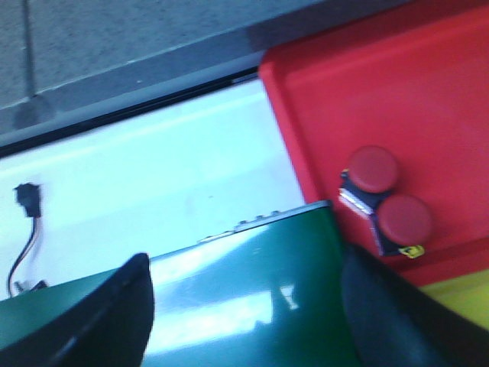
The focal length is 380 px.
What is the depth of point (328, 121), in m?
0.386
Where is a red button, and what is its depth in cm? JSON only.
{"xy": [372, 166], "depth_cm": 29.0}
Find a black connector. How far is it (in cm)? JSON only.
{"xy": [27, 191], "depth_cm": 40.9}
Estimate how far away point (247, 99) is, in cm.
41.1
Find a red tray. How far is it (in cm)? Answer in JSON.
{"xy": [396, 79], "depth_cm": 38.7}
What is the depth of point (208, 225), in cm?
37.7
